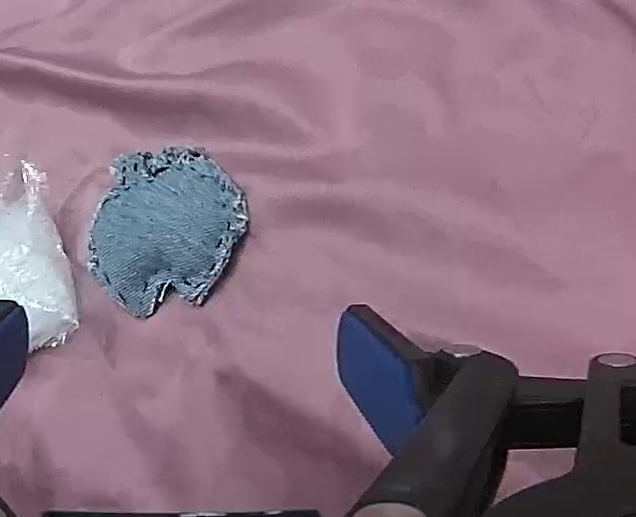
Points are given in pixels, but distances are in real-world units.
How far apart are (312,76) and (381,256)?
7.5 cm

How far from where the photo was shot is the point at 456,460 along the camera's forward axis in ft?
0.25

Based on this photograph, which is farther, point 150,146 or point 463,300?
point 150,146

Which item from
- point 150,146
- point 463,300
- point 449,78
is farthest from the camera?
point 150,146

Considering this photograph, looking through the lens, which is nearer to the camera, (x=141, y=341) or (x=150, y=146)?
(x=141, y=341)

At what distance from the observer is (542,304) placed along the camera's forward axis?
18.4 cm

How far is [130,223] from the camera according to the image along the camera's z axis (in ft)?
0.77

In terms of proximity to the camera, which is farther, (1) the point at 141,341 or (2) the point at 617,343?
(1) the point at 141,341

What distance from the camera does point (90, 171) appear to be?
0.27m

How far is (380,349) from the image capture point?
0.381 feet

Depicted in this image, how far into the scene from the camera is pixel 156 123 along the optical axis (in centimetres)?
26.8

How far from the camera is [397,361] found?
4.33 inches

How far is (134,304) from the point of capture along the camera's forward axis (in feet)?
0.77

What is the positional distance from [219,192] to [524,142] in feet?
0.32

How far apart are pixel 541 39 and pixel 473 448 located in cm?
16.9

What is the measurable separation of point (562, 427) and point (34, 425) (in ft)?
0.68

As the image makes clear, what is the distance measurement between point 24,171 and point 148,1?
9.4 cm

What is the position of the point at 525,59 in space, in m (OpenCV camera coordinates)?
(0.067, -0.059, 0.211)

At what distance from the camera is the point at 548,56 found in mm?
209

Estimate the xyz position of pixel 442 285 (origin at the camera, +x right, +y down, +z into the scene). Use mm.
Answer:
(35, 8, 197)

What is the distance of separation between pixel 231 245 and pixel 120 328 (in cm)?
5.2

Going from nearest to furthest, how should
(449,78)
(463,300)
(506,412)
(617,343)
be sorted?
1. (506,412)
2. (617,343)
3. (463,300)
4. (449,78)

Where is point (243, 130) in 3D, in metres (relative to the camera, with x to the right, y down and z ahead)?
(-0.026, -0.045, 0.248)
